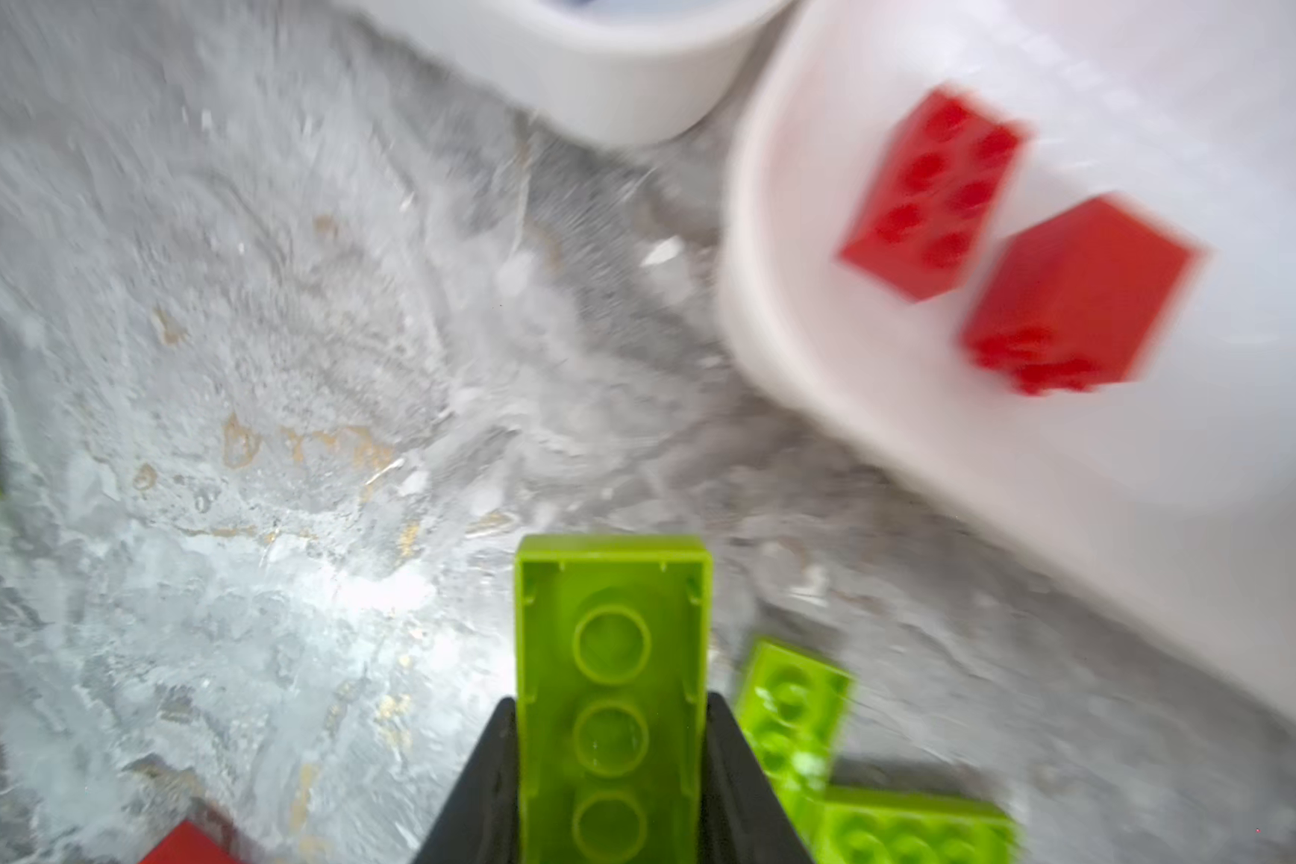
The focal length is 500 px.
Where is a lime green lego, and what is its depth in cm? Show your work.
Pixel: (612, 598)
Endpoints: (518, 715), (704, 715)
Span in pixels = 704 − 518 = 186 px
Real span ≈ 2.9 cm
Distance from the camera = focal length × real span / span in pixels = 500 × 2.9 / 186 = 7.8 cm
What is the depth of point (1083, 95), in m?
0.166
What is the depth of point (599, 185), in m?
0.169
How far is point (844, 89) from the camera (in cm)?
16.1
